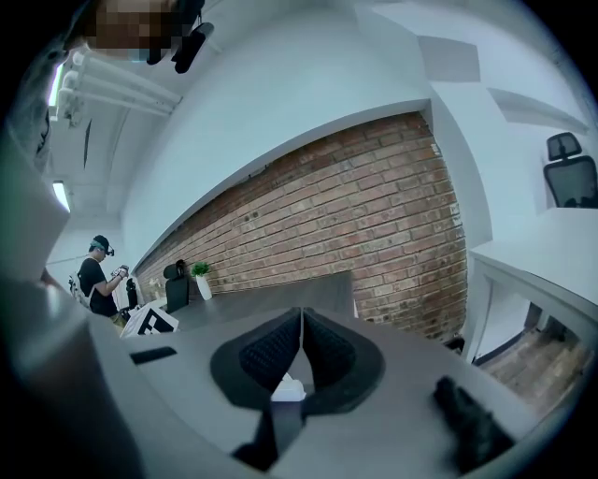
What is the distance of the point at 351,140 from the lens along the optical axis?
0.606 m

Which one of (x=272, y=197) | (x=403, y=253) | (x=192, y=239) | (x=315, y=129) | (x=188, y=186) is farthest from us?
(x=192, y=239)

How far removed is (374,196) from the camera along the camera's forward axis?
0.612 metres

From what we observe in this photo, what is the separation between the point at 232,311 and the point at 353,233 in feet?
2.319

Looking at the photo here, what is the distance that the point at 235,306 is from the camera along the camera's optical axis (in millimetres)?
653

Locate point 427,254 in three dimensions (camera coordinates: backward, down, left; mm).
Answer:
(-554, 73, -620)

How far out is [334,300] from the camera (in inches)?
17.73

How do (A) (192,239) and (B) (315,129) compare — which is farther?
(A) (192,239)

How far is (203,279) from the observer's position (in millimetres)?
927

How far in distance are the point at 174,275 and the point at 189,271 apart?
151 millimetres

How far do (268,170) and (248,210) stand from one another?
0.904 feet

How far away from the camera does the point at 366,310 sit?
0.680 metres

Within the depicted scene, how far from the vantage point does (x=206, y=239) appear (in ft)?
3.313

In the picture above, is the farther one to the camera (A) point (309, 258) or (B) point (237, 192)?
(B) point (237, 192)

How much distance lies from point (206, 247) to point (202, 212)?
283 millimetres

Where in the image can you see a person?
(96, 281)

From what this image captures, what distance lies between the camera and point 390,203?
0.592 metres

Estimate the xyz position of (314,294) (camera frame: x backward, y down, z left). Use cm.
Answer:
(-55.3, 22.5, -5.5)
